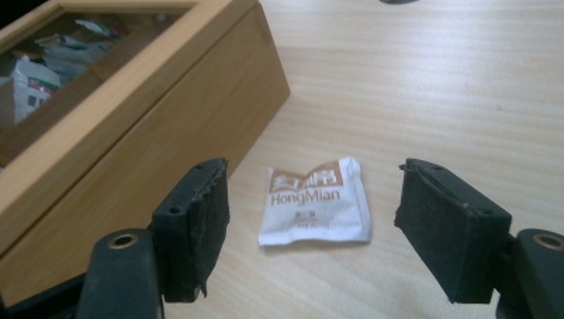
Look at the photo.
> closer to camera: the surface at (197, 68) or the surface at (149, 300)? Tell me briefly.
The surface at (149, 300) is closer.
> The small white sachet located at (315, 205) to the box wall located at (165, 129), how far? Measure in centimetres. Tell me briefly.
That's roughly 8.5 cm.
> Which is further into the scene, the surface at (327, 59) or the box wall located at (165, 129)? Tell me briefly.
I'd go with the surface at (327, 59).
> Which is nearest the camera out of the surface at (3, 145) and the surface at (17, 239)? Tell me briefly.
The closer one is the surface at (17, 239).
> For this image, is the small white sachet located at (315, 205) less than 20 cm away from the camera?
Yes
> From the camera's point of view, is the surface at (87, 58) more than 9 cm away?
Yes
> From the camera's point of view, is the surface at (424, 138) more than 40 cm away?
No
